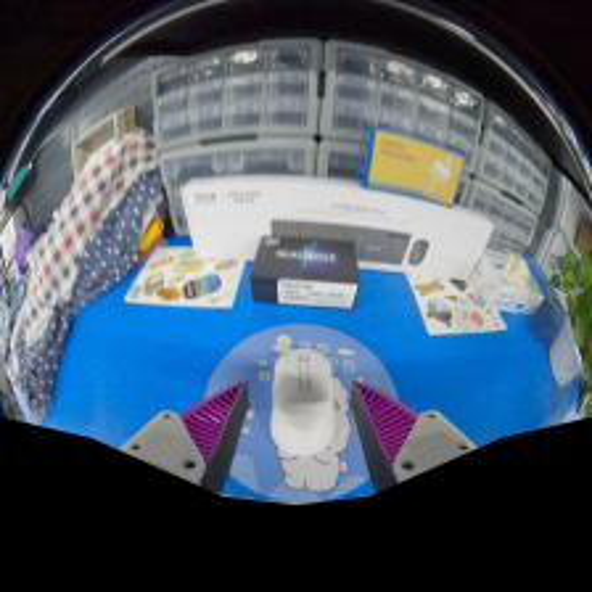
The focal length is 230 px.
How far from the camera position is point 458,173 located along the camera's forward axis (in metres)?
0.232

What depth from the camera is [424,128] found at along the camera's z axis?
0.799 feet

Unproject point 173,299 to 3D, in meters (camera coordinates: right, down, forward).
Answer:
(-0.193, 0.007, 0.326)

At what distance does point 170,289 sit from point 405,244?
0.390 m

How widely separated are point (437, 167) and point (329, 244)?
0.667 ft

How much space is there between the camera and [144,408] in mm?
207

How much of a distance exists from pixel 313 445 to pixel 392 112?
43.8 cm

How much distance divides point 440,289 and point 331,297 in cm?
21.4

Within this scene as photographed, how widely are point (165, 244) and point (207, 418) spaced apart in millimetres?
439

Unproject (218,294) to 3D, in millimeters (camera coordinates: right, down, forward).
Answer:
(-118, -1, 336)

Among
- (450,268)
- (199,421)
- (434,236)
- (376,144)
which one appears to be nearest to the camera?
(199,421)

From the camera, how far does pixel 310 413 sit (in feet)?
0.597

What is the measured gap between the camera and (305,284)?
0.295 m

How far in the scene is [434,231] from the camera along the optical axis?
12.28 inches

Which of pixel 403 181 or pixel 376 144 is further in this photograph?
pixel 403 181

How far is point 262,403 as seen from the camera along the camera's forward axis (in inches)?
8.96

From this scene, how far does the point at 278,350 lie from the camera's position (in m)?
0.274

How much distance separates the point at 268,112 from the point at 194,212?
19.7cm

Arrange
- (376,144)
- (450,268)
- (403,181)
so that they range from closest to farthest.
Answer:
(376,144) < (403,181) < (450,268)

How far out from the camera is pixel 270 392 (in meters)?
0.237

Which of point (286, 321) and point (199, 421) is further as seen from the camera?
point (286, 321)

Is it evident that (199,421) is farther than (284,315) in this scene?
No

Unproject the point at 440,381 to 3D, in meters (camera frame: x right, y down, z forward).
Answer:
(0.186, 0.112, 0.242)
